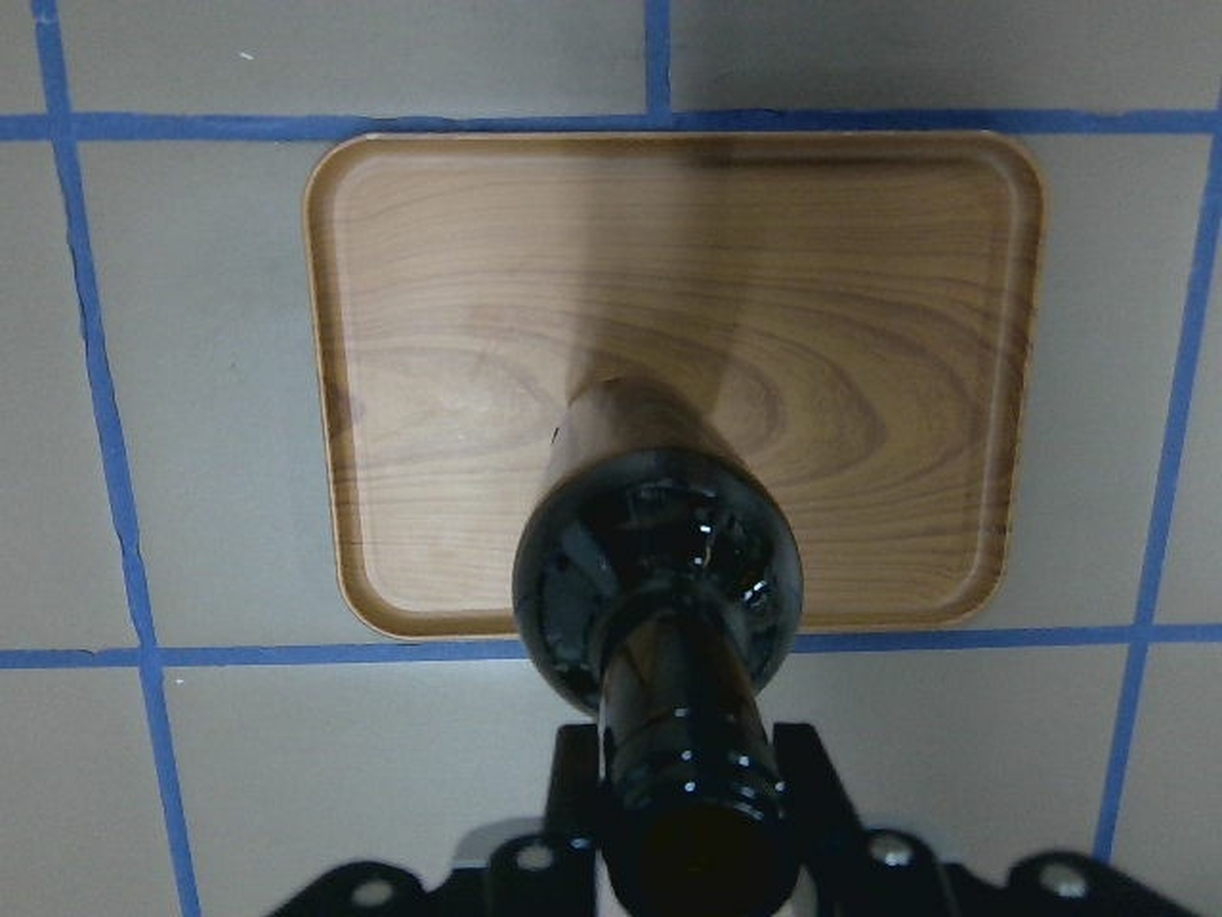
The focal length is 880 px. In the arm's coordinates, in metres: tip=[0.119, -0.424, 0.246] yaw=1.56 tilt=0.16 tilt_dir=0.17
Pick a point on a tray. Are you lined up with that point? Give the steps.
Tray: at (829, 287)
Spot straight below the gripper: (684, 778)
Gap right in the image ~ 0.087 m
Gap up in the image ~ 0.070 m
Image right, in the arm's axes = (cos(yaw), sin(yaw)) = (cos(1.56), sin(1.56)) = (0.011, 1.000)
Image up, in the arm's axes = (-sin(yaw), cos(yaw)) = (-1.000, 0.011)
Move = gap right * image right + gap up * image up = 0.087 * (0.011, 1.000) + 0.070 * (-1.000, 0.011) = (-0.069, 0.088) m
Target = tip + move = (0.119, -0.424) + (-0.069, 0.088) = (0.050, -0.336) m
Distance to move = sqrt((-0.069)**2 + 0.088**2) = 0.112 m
Lined up (within 0.02 m)? 0.112 >= 0.02, so no
